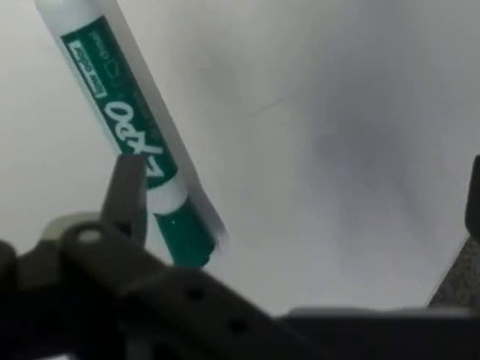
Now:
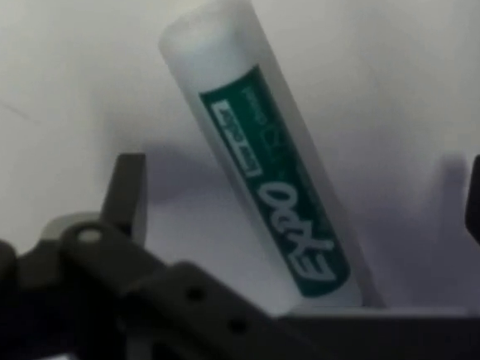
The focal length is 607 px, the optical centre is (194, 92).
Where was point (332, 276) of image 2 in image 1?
[161, 173]
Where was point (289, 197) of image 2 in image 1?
[127, 113]
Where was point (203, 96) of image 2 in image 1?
[63, 37]
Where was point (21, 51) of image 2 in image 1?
out of view
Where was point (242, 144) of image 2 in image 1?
[92, 73]
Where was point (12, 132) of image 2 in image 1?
out of view
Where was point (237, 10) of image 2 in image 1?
out of view
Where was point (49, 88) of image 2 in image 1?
out of view
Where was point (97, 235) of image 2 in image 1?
on the gripper
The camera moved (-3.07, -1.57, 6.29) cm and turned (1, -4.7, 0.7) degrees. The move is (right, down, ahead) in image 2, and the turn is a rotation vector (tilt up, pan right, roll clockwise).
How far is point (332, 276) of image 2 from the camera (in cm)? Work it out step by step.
In image 1: (161, 173)
Lens distortion: small
Corrected for the turn = (161, 173) rotated by (-1, 4.7, -0.7) degrees = (212, 184)
Shift in x = 212 - 332 = -120 px
Pixels from centre = 212 - 194 = 18 px
Depth = (focal length * move right - pixels from centre * move ahead) / shift = (607 * (-3.07) - 18 * 6.29) / (-120) = (-1863.49 - 113.22) / (-120) = -1976.71 / (-120) = 16.5 cm
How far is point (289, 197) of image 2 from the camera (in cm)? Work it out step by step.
In image 1: (127, 113)
Lens distortion: small
Corrected for the turn = (127, 113) rotated by (-1, 4.7, -0.7) degrees = (177, 124)
Shift in x = 177 - 289 = -112 px
Pixels from centre = 177 - 194 = -17 px
Depth = (focal length * move right - pixels from centre * move ahead) / shift = (607 * (-3.07) - (-17) * 6.29) / (-112) = (-1863.49 - (-106.93)) / (-112) = -1756.56 / (-112) = 15.7 cm
